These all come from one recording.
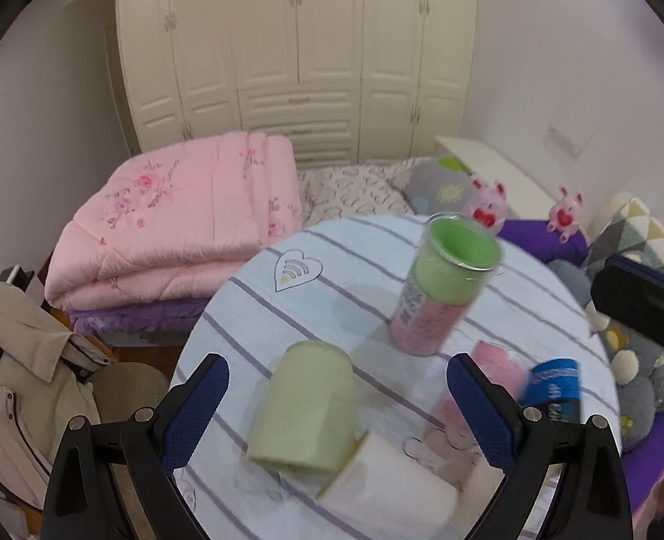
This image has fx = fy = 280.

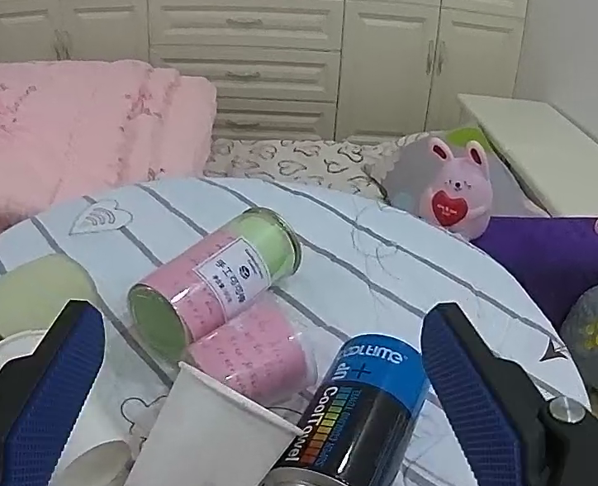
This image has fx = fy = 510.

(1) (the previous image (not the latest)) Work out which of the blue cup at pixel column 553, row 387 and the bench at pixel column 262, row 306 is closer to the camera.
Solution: The blue cup
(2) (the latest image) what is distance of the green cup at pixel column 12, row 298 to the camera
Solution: 11.8 inches
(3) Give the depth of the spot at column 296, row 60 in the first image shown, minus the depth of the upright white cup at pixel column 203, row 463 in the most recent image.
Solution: 44.5 inches
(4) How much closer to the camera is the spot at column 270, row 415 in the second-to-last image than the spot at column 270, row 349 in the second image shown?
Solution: 5.7 inches
